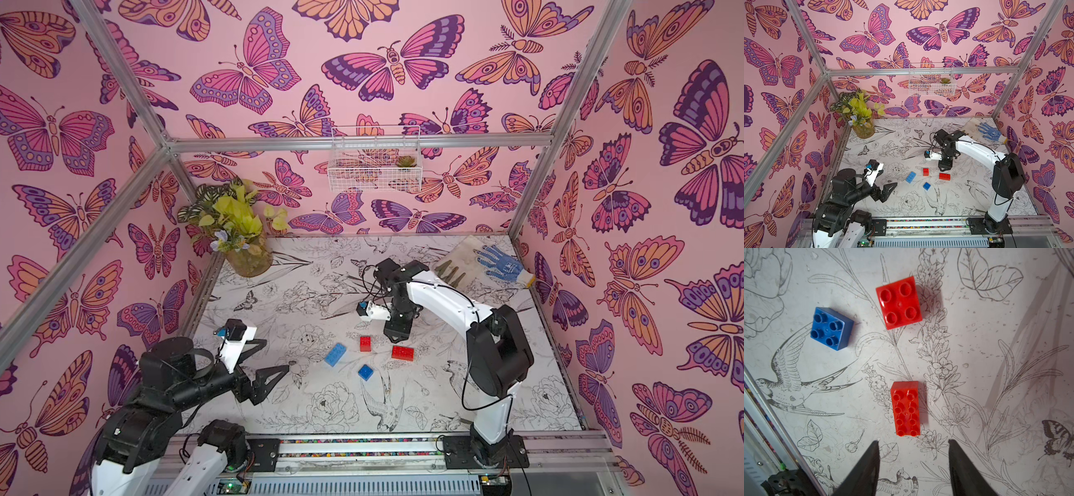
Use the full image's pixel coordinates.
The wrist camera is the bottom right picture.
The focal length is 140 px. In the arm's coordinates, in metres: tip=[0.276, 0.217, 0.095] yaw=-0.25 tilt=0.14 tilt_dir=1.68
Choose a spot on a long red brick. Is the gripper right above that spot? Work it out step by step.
Long red brick: pixel (906, 408)
Going straight down, the gripper lands at: (917, 395)
Offset right in the image ≈ -0.013 m
Offset up in the image ≈ -0.018 m
Image right, in the arm's axes = (cos(yaw), sin(yaw)) = (cos(-0.25), sin(-0.25)) = (0.969, -0.247)
Image up, in the arm's axes = (-sin(yaw), cos(yaw)) = (0.247, 0.969)
Move = offset right · image right + offset up · image up = -0.013 · (0.969, -0.247) + (-0.018) · (0.247, 0.969) = (-0.017, -0.014) m
Target = tip + move = (0.276, 0.217) + (-0.017, -0.014) = (0.259, 0.203) m
Length of the move = √((-0.017)² + (-0.014)²) = 0.022 m
Lined up (within 0.02 m)? 0.022 ≥ 0.02, so no
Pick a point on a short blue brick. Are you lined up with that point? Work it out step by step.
Short blue brick: pixel (830, 329)
Going straight down, the gripper lands at: (917, 395)
Offset right in the image ≈ -0.087 m
Offset up in the image ≈ 0.069 m
Image right, in the arm's axes = (cos(yaw), sin(yaw)) = (cos(-0.25), sin(-0.25)) = (0.969, -0.247)
Image up, in the arm's axes = (-sin(yaw), cos(yaw)) = (0.247, 0.969)
Move = offset right · image right + offset up · image up = -0.087 · (0.969, -0.247) + 0.069 · (0.247, 0.969) = (-0.067, 0.088) m
Target = tip + move = (0.276, 0.217) + (-0.067, 0.088) = (0.209, 0.305) m
Length of the move = √((-0.067)² + 0.088²) = 0.111 m
Lined up (within 0.02 m)? 0.111 ≥ 0.02, so no
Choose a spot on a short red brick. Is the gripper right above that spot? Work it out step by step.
Short red brick: pixel (899, 303)
Going straight down, the gripper lands at: (917, 395)
Offset right in the image ≈ -0.015 m
Offset up in the image ≈ 0.089 m
Image right, in the arm's axes = (cos(yaw), sin(yaw)) = (cos(-0.25), sin(-0.25)) = (0.969, -0.247)
Image up, in the arm's axes = (-sin(yaw), cos(yaw)) = (0.247, 0.969)
Move = offset right · image right + offset up · image up = -0.015 · (0.969, -0.247) + 0.089 · (0.247, 0.969) = (0.007, 0.090) m
Target = tip + move = (0.276, 0.217) + (0.007, 0.090) = (0.283, 0.307) m
Length of the move = √(0.007² + 0.090²) = 0.090 m
Lined up (within 0.02 m)? 0.090 ≥ 0.02, so no
